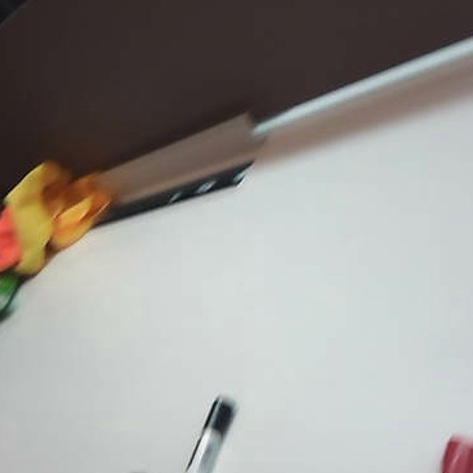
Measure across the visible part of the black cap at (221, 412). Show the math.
Actual size ≈ 2.6 cm
Edge pixels: (214, 430), (227, 399)
Size in the image = √((227 − 214)² + (430 − 399)²) = 34 px
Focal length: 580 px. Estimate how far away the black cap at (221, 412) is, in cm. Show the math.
Distance = focal length × actual size / size in the image = 580 × 2.6 / 34 = 44.4 cm
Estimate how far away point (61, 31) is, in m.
0.867
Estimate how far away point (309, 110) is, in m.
0.832
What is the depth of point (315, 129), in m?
0.768
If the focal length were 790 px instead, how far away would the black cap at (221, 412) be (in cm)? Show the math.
Distance = focal length × actual size / size in the image = 790 × 2.6 / 34 = 60.4 cm
